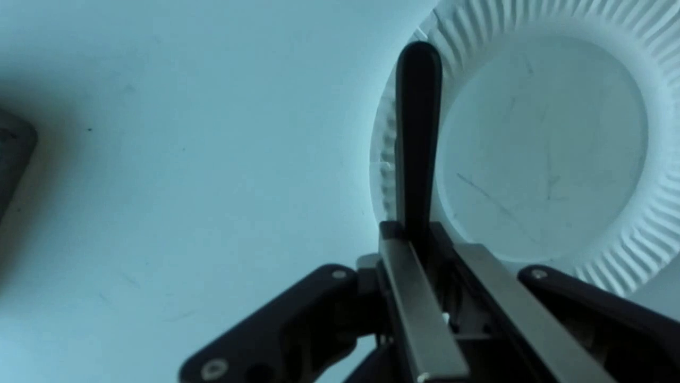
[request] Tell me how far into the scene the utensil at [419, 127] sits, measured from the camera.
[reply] 13.0 cm
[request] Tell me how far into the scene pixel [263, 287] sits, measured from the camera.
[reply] 23.7 cm
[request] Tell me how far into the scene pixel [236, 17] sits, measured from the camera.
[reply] 20.0 cm
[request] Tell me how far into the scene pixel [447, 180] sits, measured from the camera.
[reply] 23.6 cm
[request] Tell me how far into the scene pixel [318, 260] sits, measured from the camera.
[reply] 23.8 cm
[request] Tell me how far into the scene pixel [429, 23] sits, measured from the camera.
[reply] 19.8 cm
